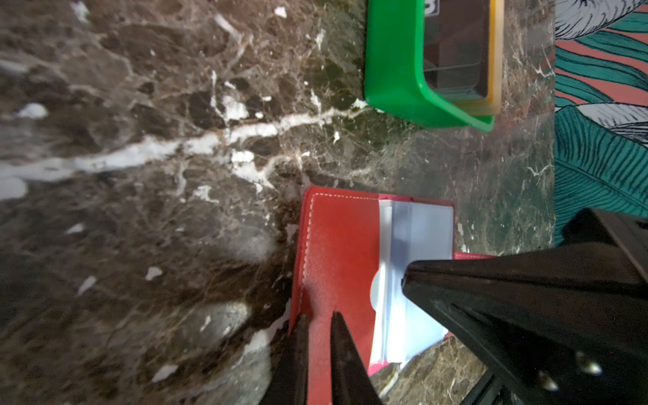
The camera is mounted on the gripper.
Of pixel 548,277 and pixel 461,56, pixel 548,277 is higher.
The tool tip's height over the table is 2.0 cm.
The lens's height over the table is 9.6 cm.
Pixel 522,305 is 7.2 cm above the table.
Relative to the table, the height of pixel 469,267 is 5.3 cm.
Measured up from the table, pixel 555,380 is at 7.8 cm.
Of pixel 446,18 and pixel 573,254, pixel 573,254 is higher.
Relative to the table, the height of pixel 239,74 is 0.0 cm.
